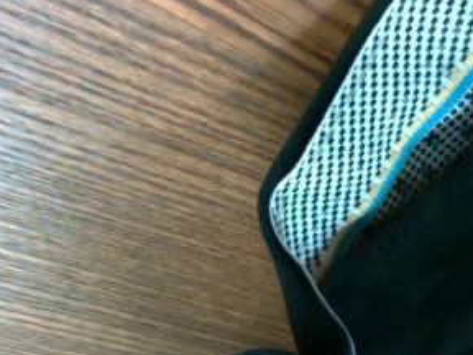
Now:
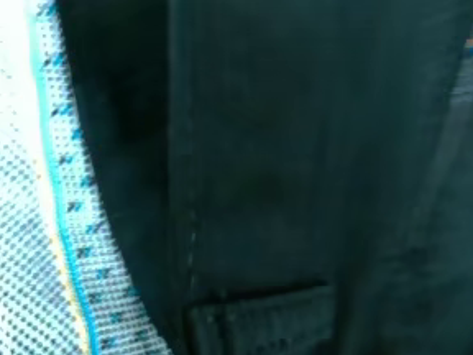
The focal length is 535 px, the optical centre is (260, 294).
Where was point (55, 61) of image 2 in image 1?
out of view
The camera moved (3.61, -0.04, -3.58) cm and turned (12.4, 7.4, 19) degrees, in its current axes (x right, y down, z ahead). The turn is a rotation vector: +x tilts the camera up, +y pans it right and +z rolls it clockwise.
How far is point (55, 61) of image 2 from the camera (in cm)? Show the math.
Same point in image 1: out of view, so can't triangulate
Depth by eye ≈ 11.7 cm
